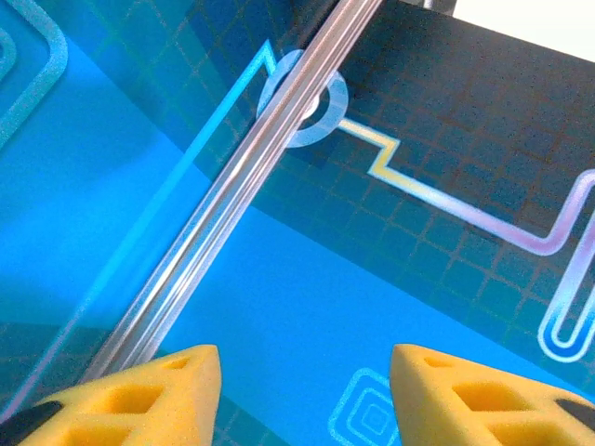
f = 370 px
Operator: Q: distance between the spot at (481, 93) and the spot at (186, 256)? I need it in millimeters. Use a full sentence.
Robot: The estimated distance from the spot at (186, 256) to the spot at (481, 93) is 386 millimetres.
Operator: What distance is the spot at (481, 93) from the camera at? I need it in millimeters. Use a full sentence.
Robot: The range from the camera to the spot at (481, 93) is 421 millimetres.
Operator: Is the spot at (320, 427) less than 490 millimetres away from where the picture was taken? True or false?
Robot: True.
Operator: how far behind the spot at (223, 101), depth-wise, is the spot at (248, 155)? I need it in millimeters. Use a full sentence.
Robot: Along the optical axis, the spot at (248, 155) is offset behind the spot at (223, 101) by 57 millimetres.
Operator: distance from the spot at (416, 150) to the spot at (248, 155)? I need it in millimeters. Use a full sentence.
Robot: From the spot at (416, 150) to the spot at (248, 155) it is 193 millimetres.
